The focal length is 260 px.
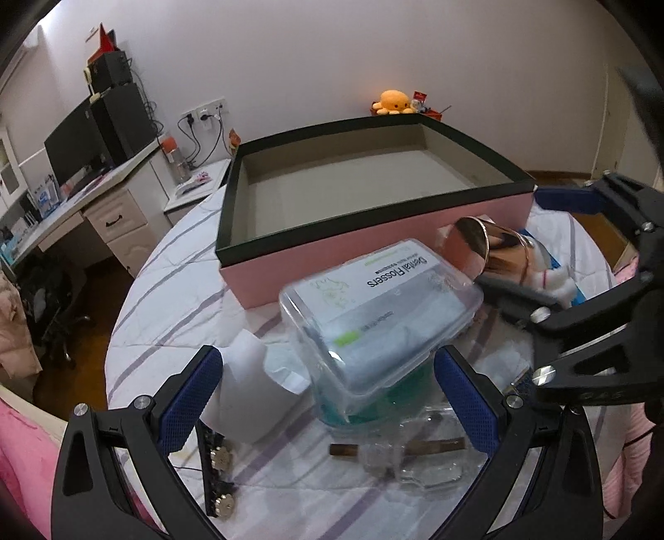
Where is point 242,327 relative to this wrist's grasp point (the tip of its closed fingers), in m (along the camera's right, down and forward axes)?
(-0.063, 0.007, 0.055)

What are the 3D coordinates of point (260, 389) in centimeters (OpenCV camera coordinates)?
(-3.1, 5.5, 11.0)

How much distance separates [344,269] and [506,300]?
81mm

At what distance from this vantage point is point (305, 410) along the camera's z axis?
0.138m

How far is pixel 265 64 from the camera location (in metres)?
0.915

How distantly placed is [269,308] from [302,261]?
4.7 centimetres

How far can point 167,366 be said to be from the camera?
167mm

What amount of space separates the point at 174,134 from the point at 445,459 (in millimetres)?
1563

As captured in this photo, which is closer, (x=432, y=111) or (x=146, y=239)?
(x=146, y=239)

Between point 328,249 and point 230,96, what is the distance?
4.247ft

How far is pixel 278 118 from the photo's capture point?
1141 millimetres

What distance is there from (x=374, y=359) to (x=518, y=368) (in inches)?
4.76

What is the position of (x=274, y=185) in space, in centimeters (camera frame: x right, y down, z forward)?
(-6.9, -11.9, 32.6)

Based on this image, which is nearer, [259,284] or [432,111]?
[259,284]

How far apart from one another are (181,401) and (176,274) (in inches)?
8.16

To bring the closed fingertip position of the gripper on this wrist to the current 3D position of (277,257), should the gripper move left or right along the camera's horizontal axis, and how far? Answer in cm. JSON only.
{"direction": "left", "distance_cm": 3.3}

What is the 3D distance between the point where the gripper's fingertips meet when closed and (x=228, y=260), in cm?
8.9

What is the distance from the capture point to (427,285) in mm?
114

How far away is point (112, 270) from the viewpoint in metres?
1.522

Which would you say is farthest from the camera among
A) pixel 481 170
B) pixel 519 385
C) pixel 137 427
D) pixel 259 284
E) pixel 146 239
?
pixel 146 239

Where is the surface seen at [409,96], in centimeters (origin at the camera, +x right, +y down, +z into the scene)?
(46.3, -98.0, 111.7)

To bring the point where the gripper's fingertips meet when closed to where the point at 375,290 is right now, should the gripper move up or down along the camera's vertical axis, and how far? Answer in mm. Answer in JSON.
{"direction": "up", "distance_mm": 27}

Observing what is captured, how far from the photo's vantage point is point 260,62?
90.0 centimetres

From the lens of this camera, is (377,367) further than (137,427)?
Yes

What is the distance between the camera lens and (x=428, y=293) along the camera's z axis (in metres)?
0.111

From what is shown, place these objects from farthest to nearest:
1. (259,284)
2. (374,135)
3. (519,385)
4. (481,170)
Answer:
(374,135), (481,170), (259,284), (519,385)

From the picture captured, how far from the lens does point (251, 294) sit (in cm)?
19.2
